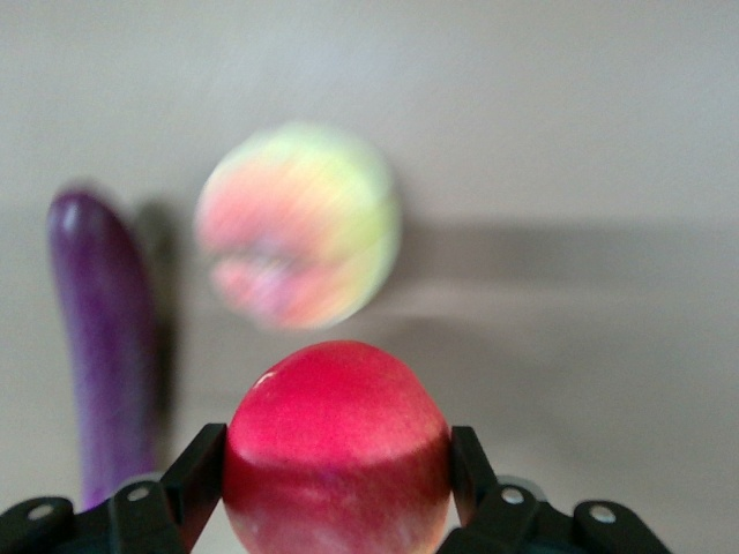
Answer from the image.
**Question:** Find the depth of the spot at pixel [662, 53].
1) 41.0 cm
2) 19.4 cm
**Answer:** 2

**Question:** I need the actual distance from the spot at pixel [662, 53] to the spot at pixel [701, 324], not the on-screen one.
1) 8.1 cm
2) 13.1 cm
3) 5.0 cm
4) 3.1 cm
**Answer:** 2

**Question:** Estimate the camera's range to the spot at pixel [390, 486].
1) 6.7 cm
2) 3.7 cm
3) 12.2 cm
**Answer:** 3

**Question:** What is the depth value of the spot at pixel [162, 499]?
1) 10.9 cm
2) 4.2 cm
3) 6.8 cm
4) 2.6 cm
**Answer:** 1

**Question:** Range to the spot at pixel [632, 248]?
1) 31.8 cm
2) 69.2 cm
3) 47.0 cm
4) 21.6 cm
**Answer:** 4

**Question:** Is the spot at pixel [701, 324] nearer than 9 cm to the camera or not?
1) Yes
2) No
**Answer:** 2

